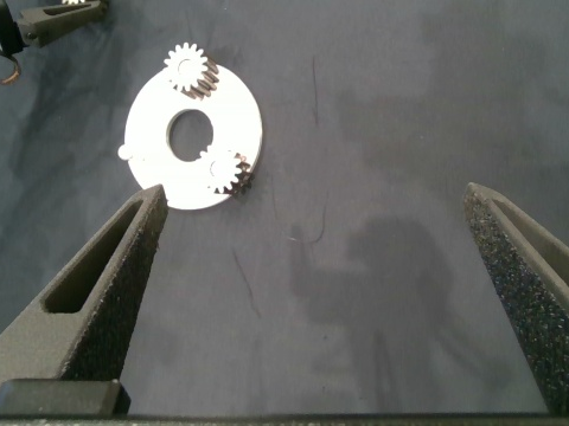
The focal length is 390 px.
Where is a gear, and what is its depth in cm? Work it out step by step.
Position in the image: (191, 66)
Edge pixels: (169, 53), (213, 89)
Size in pixels = √((213 - 169)² + (89 - 53)²) = 57 px
Physical size ≈ 4.7 cm
Distance from the camera = focal length · physical size / size in pixels = 390 · 4.7 / 57 = 32.2 cm
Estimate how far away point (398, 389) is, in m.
0.316
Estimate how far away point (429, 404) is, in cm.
31.0
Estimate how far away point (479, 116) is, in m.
0.300
